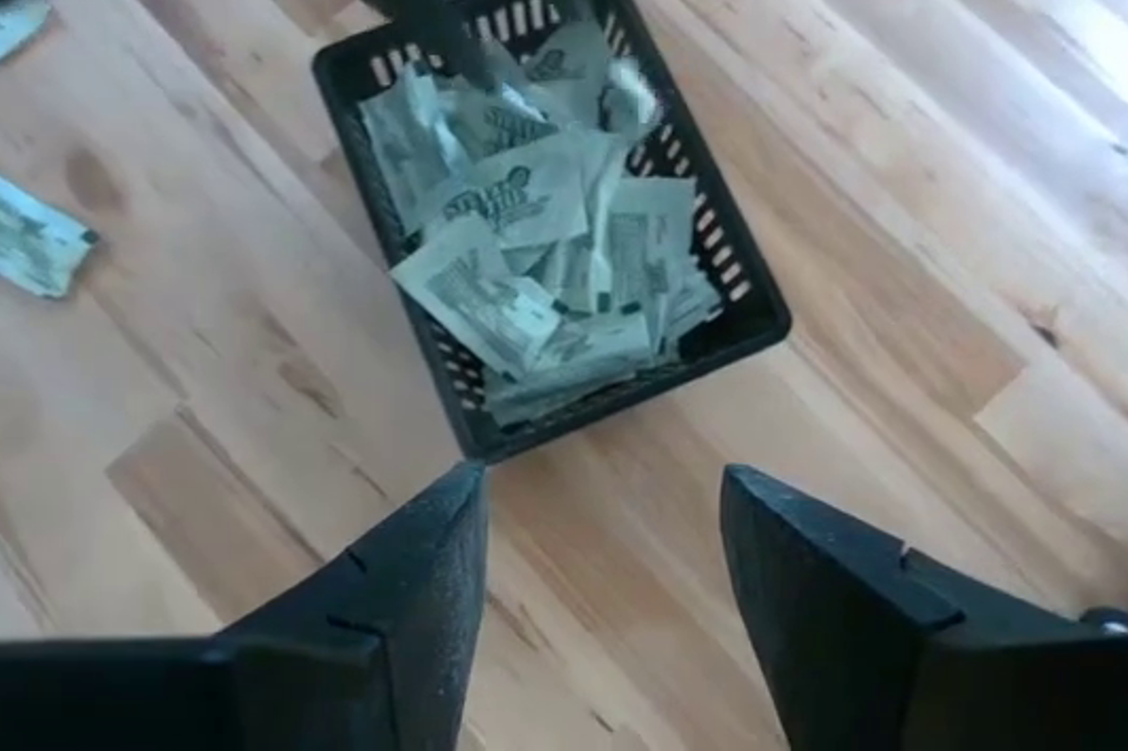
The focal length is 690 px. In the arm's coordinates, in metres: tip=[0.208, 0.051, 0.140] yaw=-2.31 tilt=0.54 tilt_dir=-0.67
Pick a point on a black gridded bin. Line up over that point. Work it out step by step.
Black gridded bin: at (520, 22)
Where the gripper would land: (596, 491)
Offset right in the picture ≈ -0.027 m
Offset up in the picture ≈ 0.173 m
Picture right, in the arm's axes = (cos(yaw), sin(yaw)) = (cos(-2.31), sin(-2.31)) = (-0.674, -0.739)
Picture up, in the arm's axes = (-sin(yaw), cos(yaw)) = (0.739, -0.674)
Move = offset right · picture right + offset up · picture up = -0.027 · (-0.674, -0.739) + 0.173 · (0.739, -0.674) = (0.146, -0.097) m
Goal = tip + move = (0.208, 0.051) + (0.146, -0.097) = (0.354, -0.046) m
Distance to move = √(0.146² + (-0.097)²) = 0.175 m
Lined up already (within 0.02 m)? 0.175 ≥ 0.02, so no
